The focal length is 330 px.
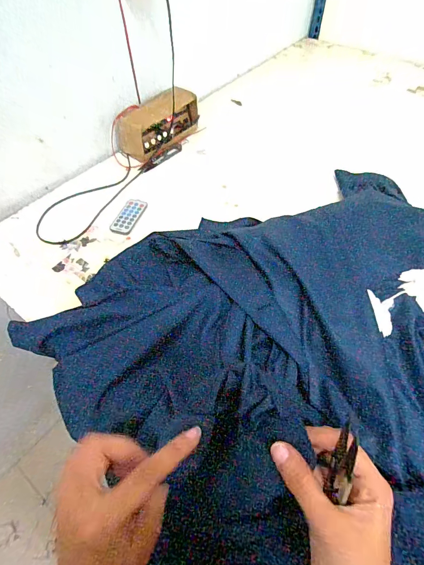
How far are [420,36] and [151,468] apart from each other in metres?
1.891

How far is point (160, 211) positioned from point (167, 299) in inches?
8.76

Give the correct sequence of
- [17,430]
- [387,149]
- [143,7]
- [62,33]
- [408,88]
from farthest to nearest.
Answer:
1. [17,430]
2. [408,88]
3. [387,149]
4. [143,7]
5. [62,33]

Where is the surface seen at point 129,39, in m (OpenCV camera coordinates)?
(-0.155, -0.457, 0.612)

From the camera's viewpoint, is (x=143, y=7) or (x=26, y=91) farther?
(x=143, y=7)

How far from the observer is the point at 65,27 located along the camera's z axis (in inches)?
21.19

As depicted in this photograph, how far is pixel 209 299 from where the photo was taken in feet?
1.398

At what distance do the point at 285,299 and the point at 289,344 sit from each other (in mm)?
58

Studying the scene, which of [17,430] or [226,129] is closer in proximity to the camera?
[226,129]

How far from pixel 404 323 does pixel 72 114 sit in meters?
0.647

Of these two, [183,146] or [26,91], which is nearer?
[26,91]

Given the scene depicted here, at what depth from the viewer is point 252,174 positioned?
2.201 feet

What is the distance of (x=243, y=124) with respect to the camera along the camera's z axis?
2.530ft

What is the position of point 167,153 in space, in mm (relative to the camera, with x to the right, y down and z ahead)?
(-96, -277, 697)

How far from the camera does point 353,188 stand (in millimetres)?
589

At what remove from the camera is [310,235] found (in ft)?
1.539

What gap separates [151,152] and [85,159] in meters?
0.134

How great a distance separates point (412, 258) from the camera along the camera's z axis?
1.327 ft

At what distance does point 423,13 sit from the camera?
134.4 centimetres

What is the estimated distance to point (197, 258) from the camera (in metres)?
0.468

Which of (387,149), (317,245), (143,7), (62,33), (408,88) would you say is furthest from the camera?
(408,88)

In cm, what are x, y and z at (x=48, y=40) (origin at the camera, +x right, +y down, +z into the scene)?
(-26.8, -39.6, 53.1)

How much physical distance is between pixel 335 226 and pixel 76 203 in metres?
0.464
